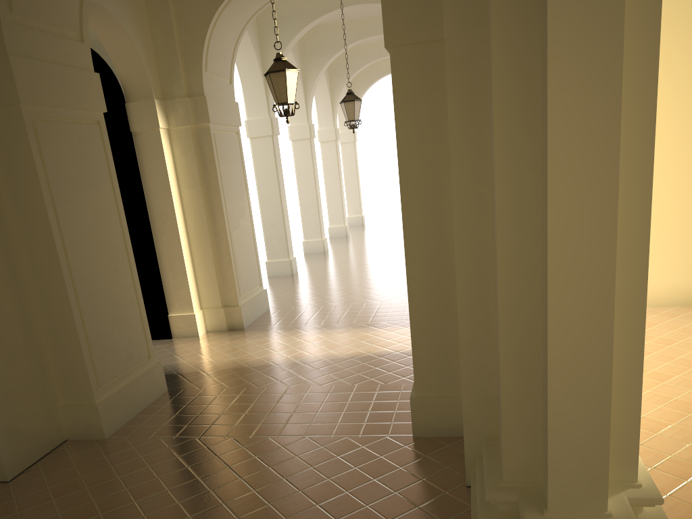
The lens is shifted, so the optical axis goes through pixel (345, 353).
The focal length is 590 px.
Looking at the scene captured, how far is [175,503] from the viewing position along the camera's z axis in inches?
207

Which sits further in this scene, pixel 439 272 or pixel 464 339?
pixel 439 272

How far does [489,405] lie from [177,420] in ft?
12.9

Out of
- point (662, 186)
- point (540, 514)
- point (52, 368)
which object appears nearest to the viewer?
point (540, 514)

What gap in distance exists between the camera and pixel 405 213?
5.35 meters

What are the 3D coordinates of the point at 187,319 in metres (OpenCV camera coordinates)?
(-2.85, -0.61, 10.65)

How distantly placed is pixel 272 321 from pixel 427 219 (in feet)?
20.8

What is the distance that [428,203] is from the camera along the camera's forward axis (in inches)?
208

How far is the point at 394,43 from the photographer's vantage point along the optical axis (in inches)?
193

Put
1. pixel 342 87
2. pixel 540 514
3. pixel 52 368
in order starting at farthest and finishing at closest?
pixel 342 87 > pixel 52 368 > pixel 540 514

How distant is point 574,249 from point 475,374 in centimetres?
167

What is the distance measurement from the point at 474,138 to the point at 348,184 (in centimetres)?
2284

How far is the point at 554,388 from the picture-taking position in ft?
11.3

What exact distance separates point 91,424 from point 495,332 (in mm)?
4684

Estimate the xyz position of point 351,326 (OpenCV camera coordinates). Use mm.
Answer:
(88, -472, 10286)

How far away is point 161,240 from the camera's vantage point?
33.8ft

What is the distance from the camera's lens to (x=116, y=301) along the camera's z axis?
7.14 meters

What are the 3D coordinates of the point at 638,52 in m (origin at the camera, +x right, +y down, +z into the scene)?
(1.55, -1.60, 3.14)

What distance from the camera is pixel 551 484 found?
12.0 feet

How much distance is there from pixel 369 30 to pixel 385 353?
12.7 m

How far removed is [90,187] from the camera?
6.74 metres

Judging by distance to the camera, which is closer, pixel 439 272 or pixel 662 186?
pixel 439 272
